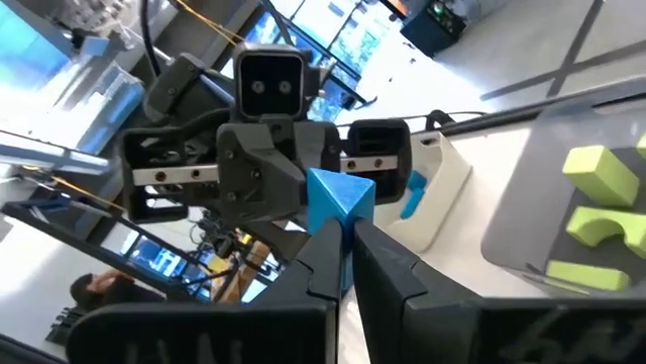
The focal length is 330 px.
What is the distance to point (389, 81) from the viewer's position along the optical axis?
4169 mm

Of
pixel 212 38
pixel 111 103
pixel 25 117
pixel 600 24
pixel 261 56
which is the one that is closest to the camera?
pixel 261 56

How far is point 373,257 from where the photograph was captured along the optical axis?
0.077 meters

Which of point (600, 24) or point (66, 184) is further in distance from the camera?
point (66, 184)

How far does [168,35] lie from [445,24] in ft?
10.796

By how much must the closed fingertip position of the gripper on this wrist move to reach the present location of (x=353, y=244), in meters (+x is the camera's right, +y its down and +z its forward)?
(-0.001, -0.001, -0.013)

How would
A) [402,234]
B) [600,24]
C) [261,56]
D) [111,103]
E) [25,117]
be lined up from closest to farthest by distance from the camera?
1. [261,56]
2. [402,234]
3. [600,24]
4. [25,117]
5. [111,103]

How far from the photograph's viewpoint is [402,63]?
4.051 meters

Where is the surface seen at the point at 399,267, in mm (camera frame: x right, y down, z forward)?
(17, 19, 72)

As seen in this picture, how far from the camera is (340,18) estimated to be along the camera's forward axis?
14.462 ft

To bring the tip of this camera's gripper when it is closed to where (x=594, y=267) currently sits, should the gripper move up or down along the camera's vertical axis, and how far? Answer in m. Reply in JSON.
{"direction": "down", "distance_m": 0.057}

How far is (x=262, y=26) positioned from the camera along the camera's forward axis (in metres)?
4.406

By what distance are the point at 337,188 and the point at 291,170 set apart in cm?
4.4

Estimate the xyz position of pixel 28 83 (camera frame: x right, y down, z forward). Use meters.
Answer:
(-2.920, -0.985, 3.254)

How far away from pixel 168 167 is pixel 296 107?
89mm

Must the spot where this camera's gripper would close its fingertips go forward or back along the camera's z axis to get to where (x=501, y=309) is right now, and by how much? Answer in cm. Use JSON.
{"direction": "back", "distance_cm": 7.4}

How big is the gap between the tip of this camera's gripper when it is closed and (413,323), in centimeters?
5.4

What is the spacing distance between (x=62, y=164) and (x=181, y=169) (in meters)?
4.132

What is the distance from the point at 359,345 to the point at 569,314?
0.569 meters

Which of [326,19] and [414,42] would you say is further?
[326,19]

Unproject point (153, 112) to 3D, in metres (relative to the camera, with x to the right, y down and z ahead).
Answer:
(-0.130, -0.054, 0.254)

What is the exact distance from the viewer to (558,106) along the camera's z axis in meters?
0.348

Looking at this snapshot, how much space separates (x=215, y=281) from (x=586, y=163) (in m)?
1.903

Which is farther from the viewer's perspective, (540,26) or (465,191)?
(540,26)

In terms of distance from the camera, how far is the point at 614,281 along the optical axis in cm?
26.7

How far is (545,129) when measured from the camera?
36.0cm

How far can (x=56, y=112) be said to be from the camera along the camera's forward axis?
3514 mm
